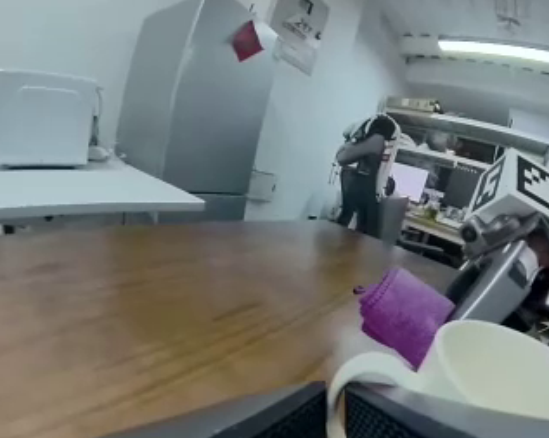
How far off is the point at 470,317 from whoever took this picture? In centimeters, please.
Approximately 14.5 centimeters
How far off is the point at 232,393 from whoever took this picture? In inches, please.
Approximately 5.6 inches
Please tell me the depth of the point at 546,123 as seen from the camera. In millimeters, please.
Approximately 2221 millimeters
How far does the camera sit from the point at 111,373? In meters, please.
Approximately 0.142 meters
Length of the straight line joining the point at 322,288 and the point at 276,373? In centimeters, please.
Approximately 16.6 centimeters
